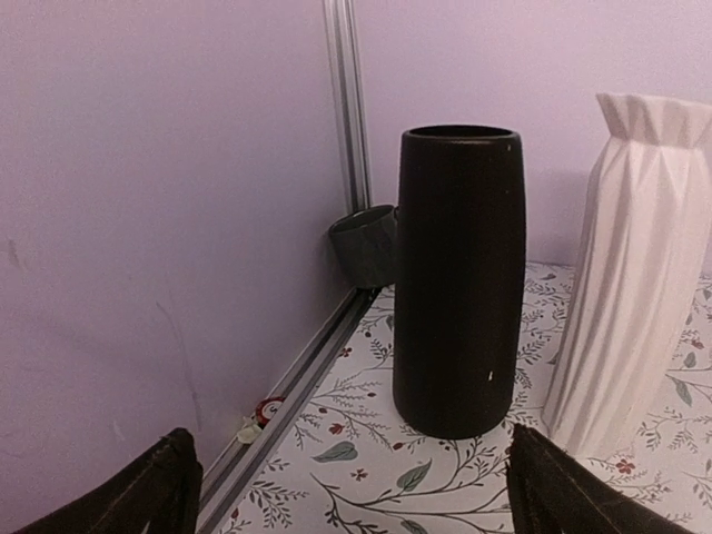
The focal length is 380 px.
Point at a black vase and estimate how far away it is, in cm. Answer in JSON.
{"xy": [461, 195], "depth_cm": 18.8}
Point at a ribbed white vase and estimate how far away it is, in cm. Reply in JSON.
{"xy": [649, 203], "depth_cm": 14.3}
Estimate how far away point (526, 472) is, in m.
0.080
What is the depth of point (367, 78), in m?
0.483
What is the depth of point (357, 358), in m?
0.362
